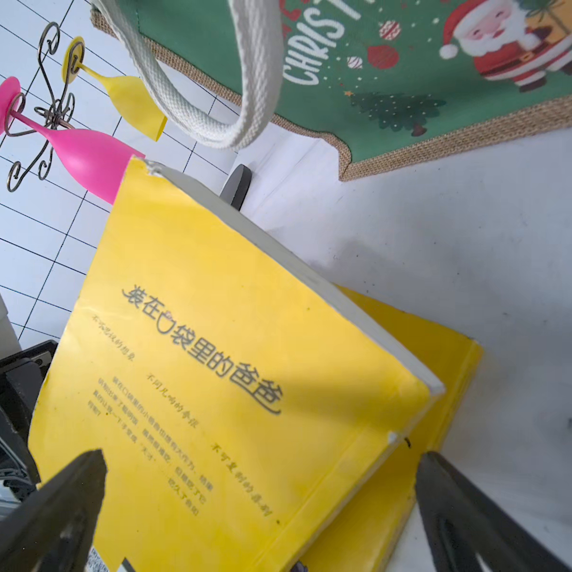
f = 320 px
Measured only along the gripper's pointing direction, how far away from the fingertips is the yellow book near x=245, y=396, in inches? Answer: It's 1.1 in.
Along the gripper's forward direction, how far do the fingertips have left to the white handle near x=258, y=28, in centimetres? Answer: I'd say 7.3 cm.
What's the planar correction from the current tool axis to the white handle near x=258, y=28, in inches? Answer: Move the gripper 0.1 in left and 4.4 in up.
